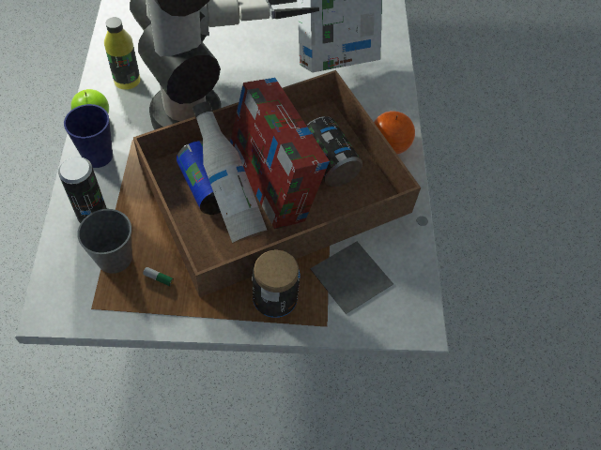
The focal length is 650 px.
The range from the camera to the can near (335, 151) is 3.7 feet.
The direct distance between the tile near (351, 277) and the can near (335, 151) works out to 0.7 feet.
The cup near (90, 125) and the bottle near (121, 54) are 0.5 feet apart.
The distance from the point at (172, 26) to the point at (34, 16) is 5.0 feet.
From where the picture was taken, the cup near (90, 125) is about 3.8 feet away.
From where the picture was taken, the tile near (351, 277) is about 3.5 feet away.
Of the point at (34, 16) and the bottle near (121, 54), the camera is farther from the point at (34, 16).
